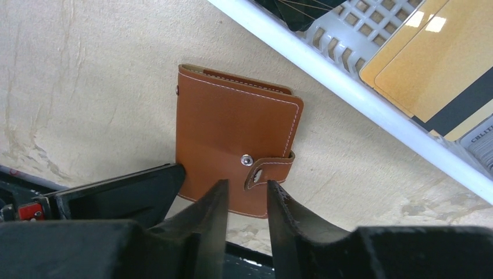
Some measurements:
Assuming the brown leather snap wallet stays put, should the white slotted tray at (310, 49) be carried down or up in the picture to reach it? down
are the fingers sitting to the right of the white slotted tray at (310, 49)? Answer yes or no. no
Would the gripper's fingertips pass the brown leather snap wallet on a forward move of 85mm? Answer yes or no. yes
